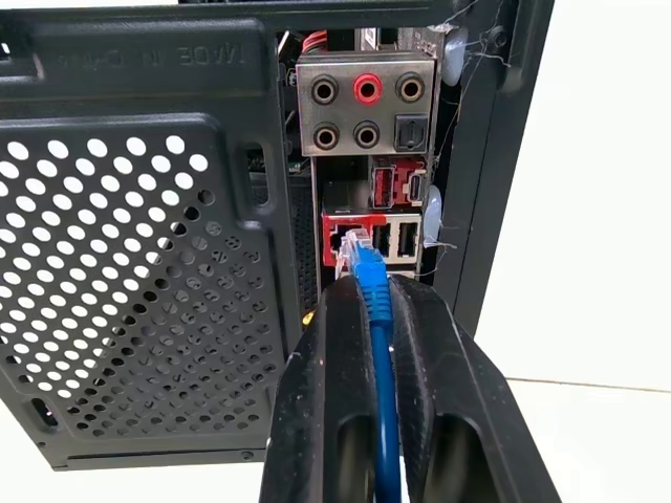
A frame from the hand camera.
Prompt: Between the port at [337, 239] and the surface at [409, 327], which is nearer the lens? Format: JSON
Response: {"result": "surface at [409, 327]"}

Prompt: How far away does the surface at [56, 110] sit from the point where this was shot, in cm? Format: JSON
Response: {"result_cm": 10.5}

Prompt: how far away is the surface at [652, 189] from the camera in this shot
Use cm. Format: JSON
Response: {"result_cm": 21.3}

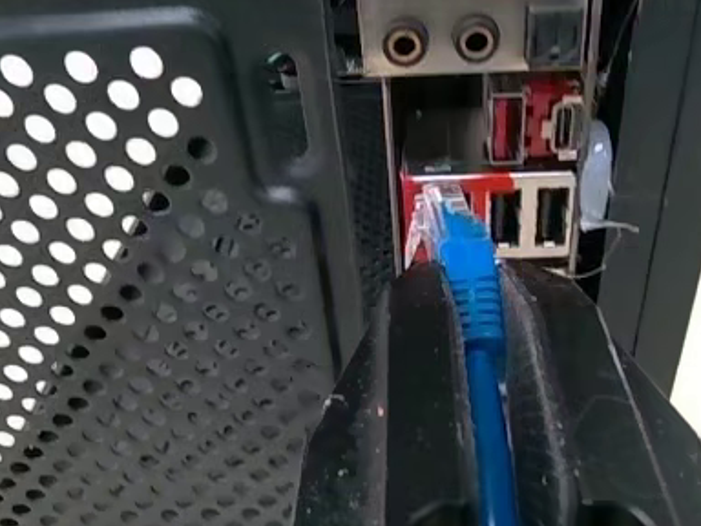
Prompt: How far away does the surface at [344, 419] sit from the point where this was shot, in cm? Format: JSON
Response: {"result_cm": 6.8}

Prompt: how far away is the port at [422, 189] from the camera in this shot
Use cm. Format: JSON
Response: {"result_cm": 12.7}

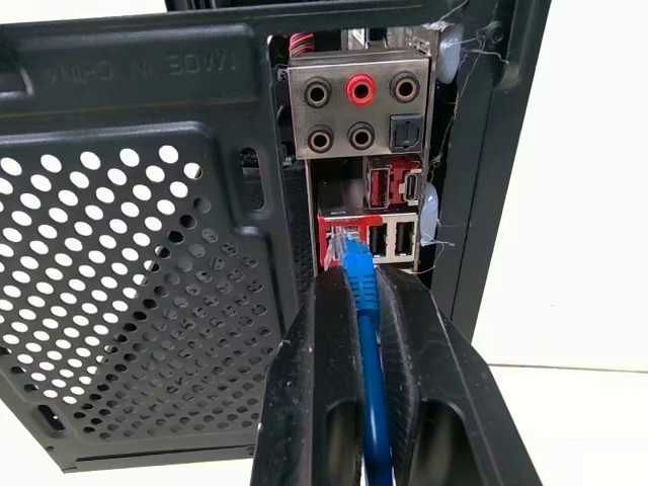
Prompt: How far away does the port at [334, 236] sit from the point where this was shot, in cm? Format: JSON
Response: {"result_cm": 12.4}

Prompt: how far away is the surface at [29, 425] from the camera in this shot
Use cm. Format: JSON
Response: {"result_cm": 17.3}

